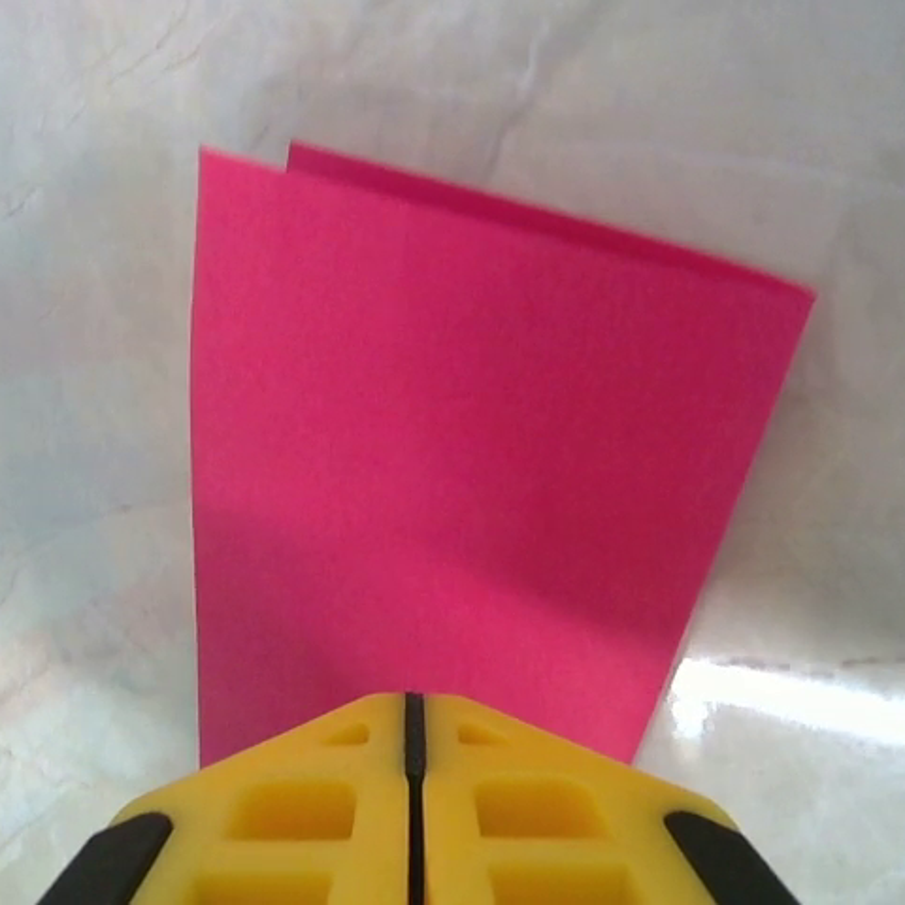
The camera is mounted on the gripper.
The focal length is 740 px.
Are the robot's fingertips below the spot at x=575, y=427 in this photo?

Yes.

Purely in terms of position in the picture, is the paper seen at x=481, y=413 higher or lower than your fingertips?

In the picture, the paper seen at x=481, y=413 appears higher than the fingertips.

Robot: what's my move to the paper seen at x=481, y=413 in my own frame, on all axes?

Move the gripper 0.4 inches right, 1.0 inches up and 1.7 inches forward.

